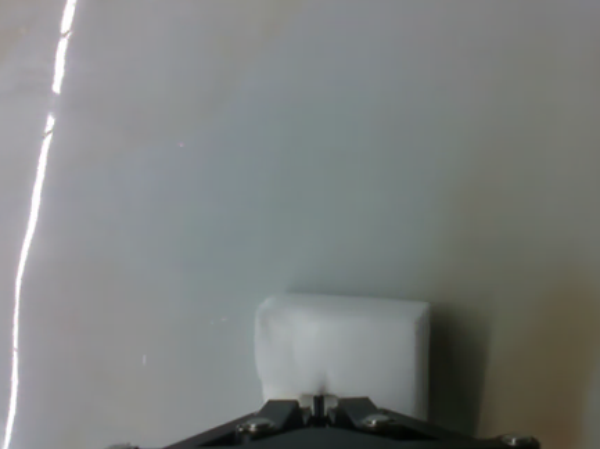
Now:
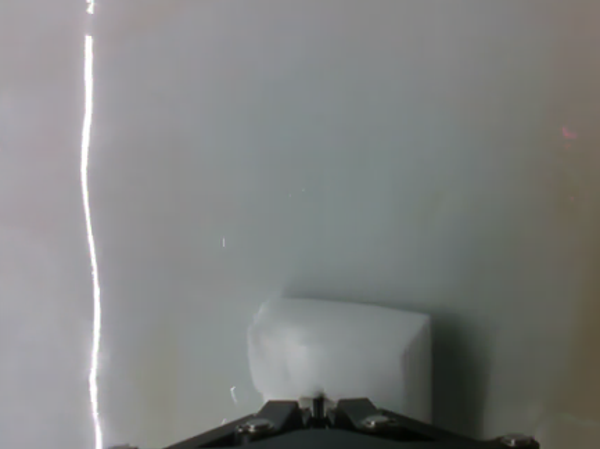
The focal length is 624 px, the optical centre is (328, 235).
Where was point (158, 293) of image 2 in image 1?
[87, 424]
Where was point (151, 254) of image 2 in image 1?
[84, 384]
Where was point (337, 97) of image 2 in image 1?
[277, 251]
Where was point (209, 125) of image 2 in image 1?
[156, 265]
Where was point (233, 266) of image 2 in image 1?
[166, 401]
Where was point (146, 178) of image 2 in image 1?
[87, 310]
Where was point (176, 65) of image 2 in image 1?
[129, 209]
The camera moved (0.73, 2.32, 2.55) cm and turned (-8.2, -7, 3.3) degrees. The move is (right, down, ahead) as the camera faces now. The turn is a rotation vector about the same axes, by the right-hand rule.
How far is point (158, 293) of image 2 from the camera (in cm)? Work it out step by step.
Match in image 1: (87, 424)
Lens distortion: small
Without the rotation = (87, 424) rotated by (8.2, 7, -3.3) degrees = (185, 335)
Shift in y = 335 - 293 = 42 px
Pixels from centre = 335 - 235 = 100 px
Depth = (focal length * move down - pixels from centre * move ahead) / shift = (624 * 2.32 - 100 * 2.55) / 42 = (1447.68 - 255) / 42 = 1192.68 / 42 = 28.4 cm
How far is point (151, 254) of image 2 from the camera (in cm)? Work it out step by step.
Match in image 1: (84, 384)
Lens distortion: small
Without the rotation = (84, 384) rotated by (8.2, 7, -3.3) degrees = (179, 299)
Shift in y = 299 - 254 = 45 px
Pixels from centre = 299 - 235 = 64 px
Depth = (focal length * move down - pixels from centre * move ahead) / shift = (624 * 2.32 - 64 * 2.55) / 45 = (1447.68 - 163.2) / 45 = 1284.48 / 45 = 28.5 cm
